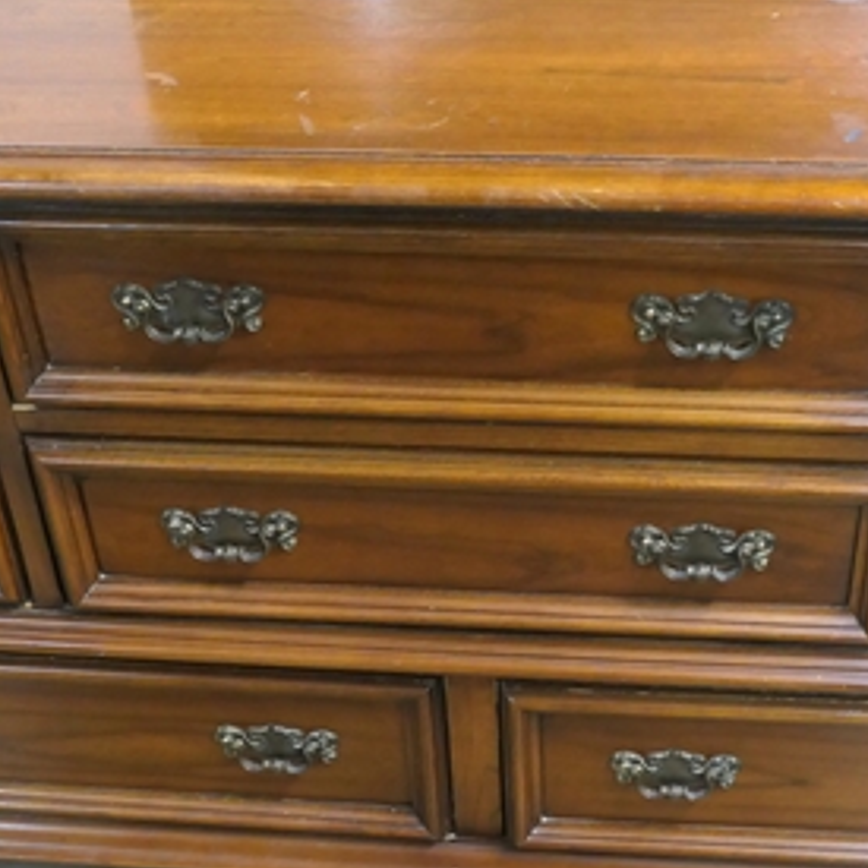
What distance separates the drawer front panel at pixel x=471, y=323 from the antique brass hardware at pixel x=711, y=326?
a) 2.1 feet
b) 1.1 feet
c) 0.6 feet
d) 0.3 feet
c)
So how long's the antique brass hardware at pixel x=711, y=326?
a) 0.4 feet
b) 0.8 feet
a)
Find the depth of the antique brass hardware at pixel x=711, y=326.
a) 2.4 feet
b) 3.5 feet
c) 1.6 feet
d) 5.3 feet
d)
